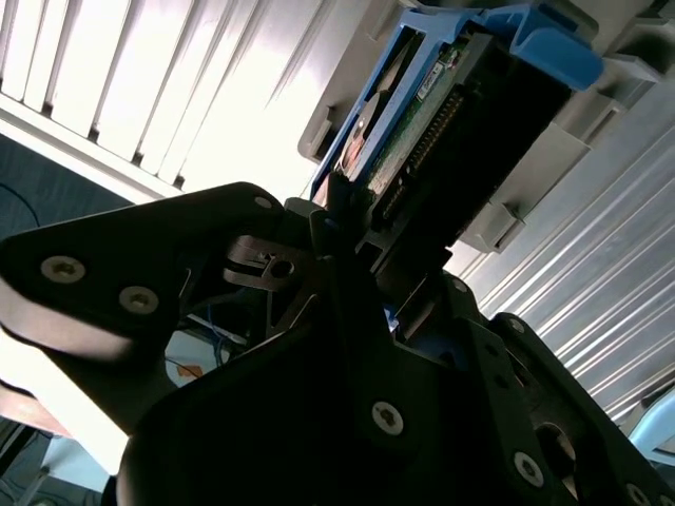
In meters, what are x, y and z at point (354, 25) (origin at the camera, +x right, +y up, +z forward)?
(0.013, 0.166, 0.306)

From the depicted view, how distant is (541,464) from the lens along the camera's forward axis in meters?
0.071

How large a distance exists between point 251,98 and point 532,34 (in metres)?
0.278

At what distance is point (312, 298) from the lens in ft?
0.318

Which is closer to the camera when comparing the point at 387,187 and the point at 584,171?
the point at 387,187

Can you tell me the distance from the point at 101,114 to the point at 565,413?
385mm

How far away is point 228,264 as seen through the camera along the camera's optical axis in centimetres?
10.8

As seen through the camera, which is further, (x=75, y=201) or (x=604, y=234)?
(x=75, y=201)

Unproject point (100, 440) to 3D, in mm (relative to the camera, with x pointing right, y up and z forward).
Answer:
(-39, -31, 68)

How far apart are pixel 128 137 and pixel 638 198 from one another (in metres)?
0.450

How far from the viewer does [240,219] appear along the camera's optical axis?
0.105 m

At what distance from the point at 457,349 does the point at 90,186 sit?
54.04 inches

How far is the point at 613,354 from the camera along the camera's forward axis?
0.460m

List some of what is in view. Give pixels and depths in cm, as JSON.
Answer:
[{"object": "disk", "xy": [422, 117], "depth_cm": 12.1}]

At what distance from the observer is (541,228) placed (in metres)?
0.385

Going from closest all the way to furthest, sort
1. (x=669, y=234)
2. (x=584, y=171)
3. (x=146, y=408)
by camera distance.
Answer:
(x=146, y=408) → (x=584, y=171) → (x=669, y=234)

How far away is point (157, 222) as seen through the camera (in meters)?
0.091

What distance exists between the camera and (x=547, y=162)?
348 millimetres
